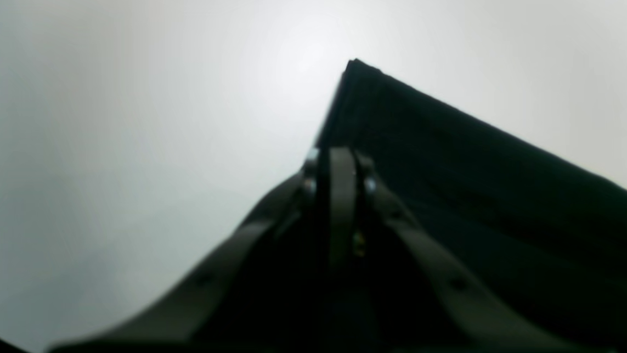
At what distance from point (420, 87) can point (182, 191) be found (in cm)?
14.7

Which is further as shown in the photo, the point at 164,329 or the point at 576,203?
the point at 576,203

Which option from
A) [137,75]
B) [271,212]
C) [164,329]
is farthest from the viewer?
[137,75]

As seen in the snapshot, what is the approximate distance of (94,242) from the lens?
5.85 inches

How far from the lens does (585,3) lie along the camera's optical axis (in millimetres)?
208

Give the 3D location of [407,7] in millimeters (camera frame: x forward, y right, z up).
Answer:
(188, 59, 106)

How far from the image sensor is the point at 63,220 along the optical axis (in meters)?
0.148

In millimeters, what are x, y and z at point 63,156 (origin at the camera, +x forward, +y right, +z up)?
(152, -122, 10)

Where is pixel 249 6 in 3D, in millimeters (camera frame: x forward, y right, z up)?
(175, -36, 96)

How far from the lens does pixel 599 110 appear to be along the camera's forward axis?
199mm

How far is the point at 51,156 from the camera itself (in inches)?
5.97

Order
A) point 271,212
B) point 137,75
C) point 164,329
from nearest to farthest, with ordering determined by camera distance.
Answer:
point 164,329, point 271,212, point 137,75

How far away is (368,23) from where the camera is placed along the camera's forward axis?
0.183m

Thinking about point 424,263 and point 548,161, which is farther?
point 548,161

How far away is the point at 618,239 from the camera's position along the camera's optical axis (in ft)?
0.589

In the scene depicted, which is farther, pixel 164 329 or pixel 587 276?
pixel 587 276

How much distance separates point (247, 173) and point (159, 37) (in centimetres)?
8.6

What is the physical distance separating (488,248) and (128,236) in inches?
7.85

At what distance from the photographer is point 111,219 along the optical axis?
151 millimetres

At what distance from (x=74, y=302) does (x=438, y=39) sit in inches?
9.67

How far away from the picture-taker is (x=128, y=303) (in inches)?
5.77

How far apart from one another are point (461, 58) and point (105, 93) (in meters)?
0.206

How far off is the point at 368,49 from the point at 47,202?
187mm
